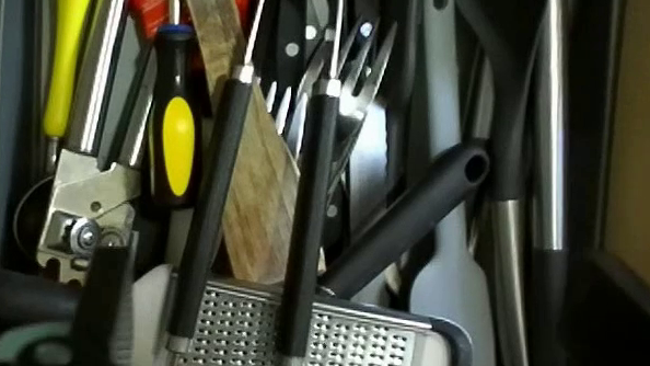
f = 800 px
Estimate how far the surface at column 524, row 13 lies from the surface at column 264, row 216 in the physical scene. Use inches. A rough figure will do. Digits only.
7
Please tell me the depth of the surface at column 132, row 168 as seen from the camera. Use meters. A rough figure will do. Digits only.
0.42
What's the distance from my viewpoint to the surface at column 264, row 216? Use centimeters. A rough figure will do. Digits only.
42
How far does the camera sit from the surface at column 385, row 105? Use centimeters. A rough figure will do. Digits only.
46
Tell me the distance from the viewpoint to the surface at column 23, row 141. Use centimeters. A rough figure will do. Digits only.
41
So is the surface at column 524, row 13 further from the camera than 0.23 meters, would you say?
Yep.
